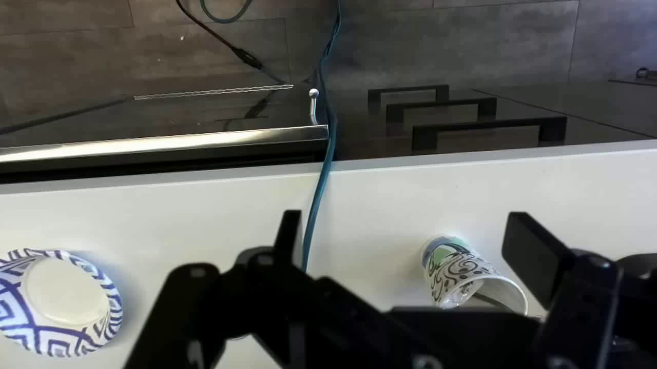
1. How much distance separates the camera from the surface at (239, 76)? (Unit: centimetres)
119.2 cm
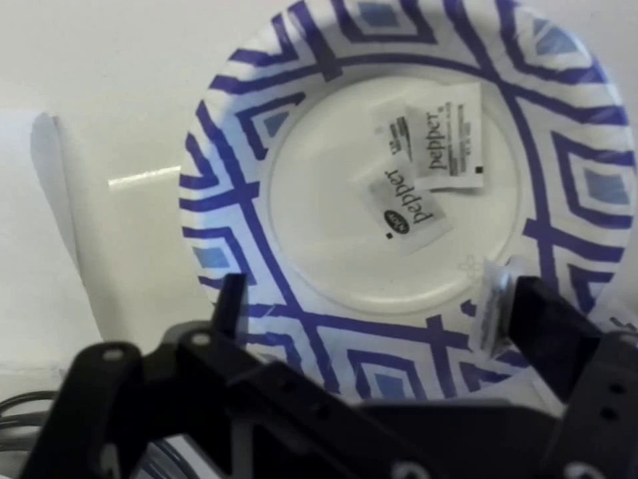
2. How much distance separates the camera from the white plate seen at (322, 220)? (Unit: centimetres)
20.5 cm
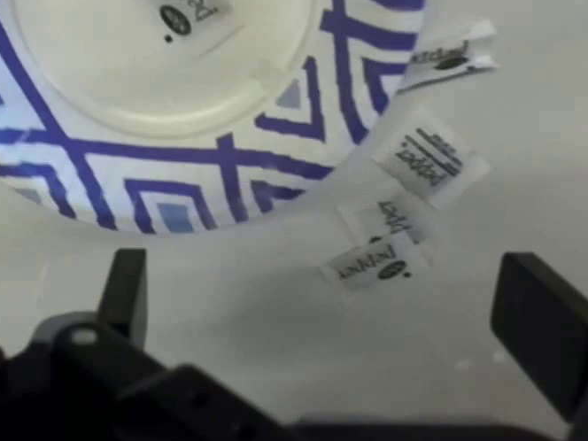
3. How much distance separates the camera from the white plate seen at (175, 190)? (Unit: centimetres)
21.4 cm
